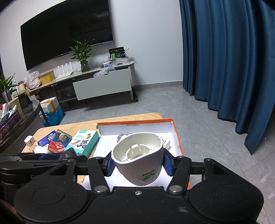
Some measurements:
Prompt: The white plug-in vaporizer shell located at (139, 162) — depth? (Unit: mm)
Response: 98 mm

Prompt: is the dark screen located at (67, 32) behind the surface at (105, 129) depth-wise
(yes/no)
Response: yes

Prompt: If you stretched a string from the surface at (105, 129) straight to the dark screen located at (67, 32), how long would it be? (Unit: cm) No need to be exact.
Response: 157 cm

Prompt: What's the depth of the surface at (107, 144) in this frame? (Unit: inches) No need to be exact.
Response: 14 in

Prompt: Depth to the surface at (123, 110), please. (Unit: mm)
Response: 1329 mm

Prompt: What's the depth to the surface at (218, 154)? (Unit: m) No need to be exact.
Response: 0.71 m

